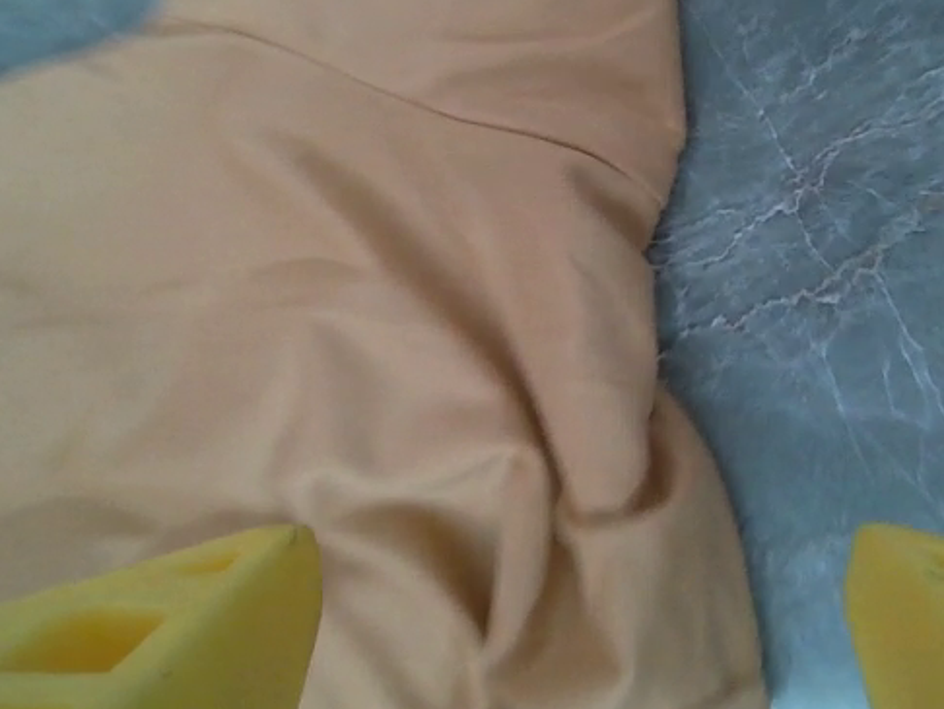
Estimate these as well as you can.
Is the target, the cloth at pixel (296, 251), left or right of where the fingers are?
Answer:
Left!
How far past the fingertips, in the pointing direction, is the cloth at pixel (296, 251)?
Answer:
Looks like 105 millimeters.
